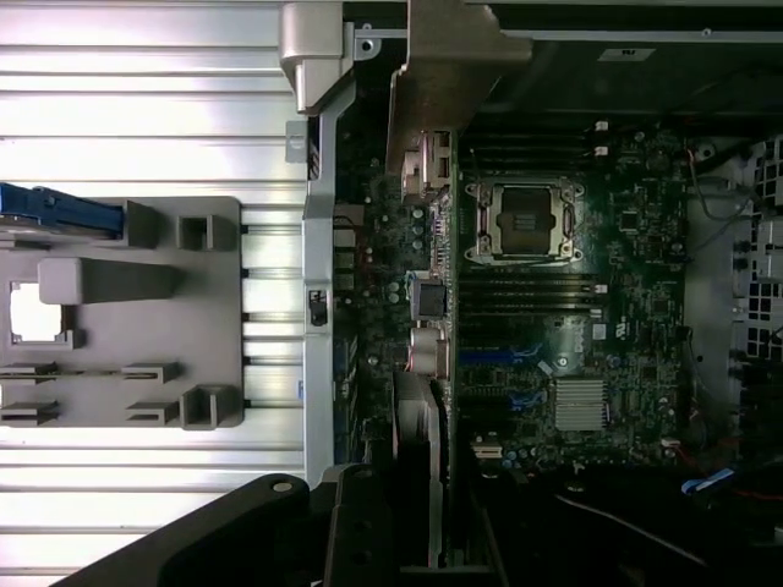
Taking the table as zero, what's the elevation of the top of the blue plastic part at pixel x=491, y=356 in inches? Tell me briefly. It reaches 0.8 in.
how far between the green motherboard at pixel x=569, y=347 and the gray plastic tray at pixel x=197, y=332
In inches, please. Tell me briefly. My estimate is 13.1 in.
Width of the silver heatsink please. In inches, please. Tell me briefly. Roughly 1.7 in.
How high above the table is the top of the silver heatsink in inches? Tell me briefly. Its top is 0.7 in up.
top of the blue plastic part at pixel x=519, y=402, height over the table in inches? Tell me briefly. Its top is 0.9 in up.
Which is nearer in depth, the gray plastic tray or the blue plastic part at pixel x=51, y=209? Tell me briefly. The blue plastic part, I think.
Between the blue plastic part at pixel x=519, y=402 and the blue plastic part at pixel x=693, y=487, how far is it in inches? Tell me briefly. I'd say 5.4 in.
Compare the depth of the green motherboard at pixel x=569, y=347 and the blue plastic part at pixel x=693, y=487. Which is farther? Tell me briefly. The green motherboard is more distant.
